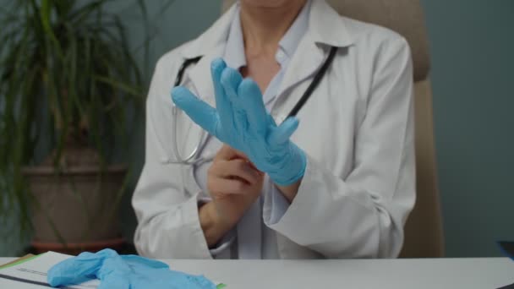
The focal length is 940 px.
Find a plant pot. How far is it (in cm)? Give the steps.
Position in the image: (75, 207)
Endpoints: (31, 212), (118, 202)
Size in pixels = √((118 − 31)² + (212 − 202)²) = 88 px
Actual size ≈ 22.0 cm
Depth = focal length × actual size / size in pixels = 940 × 22.0 / 88 = 235.0 cm
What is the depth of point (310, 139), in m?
1.596
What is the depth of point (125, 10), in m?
2.562
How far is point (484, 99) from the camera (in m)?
2.354
